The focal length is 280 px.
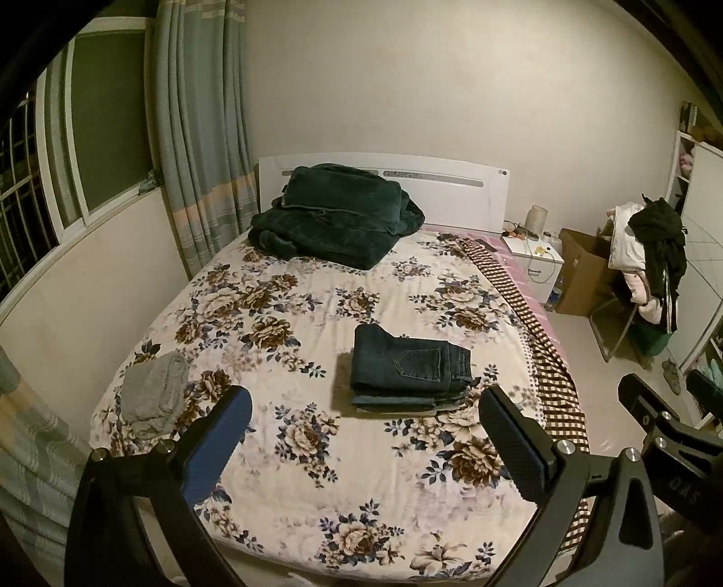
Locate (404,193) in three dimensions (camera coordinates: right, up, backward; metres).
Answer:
(0.265, 0.738, -1.688)

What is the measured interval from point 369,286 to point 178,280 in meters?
1.161

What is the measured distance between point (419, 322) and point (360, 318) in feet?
0.735

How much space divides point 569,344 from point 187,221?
8.675 ft

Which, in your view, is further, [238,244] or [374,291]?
[238,244]

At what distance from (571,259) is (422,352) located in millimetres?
1759

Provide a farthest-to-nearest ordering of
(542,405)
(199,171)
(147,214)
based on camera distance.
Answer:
1. (199,171)
2. (147,214)
3. (542,405)

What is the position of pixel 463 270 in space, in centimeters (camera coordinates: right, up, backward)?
(51.3, 19.1, -135.4)

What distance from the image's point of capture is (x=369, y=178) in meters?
1.583

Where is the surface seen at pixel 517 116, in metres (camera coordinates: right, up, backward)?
(1.045, 1.298, -1.338)

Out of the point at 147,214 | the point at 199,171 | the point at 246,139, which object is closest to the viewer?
the point at 147,214

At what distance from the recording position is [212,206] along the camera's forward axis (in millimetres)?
1459

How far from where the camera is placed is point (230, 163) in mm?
1517

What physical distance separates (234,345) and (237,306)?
0.219 m

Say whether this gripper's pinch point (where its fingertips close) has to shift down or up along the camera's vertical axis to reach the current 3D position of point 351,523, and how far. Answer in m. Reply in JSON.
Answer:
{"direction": "down", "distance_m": 0.478}

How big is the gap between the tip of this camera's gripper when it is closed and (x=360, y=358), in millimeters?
604

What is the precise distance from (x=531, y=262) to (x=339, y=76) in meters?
1.803

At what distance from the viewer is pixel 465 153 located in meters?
1.587

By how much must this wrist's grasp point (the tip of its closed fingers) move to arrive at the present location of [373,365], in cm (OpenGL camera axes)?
(2.4, -11.6, -57.7)

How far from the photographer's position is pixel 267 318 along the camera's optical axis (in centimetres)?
102.2

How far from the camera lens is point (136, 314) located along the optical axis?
109.5 cm

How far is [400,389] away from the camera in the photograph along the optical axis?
687 millimetres

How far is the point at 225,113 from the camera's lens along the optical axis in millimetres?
1293

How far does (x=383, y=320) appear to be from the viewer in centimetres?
105.1

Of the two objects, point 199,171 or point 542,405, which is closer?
point 542,405

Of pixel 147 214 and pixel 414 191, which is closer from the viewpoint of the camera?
pixel 147 214

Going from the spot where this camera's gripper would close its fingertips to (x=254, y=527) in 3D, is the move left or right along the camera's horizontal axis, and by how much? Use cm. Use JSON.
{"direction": "left", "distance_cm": 26.7}
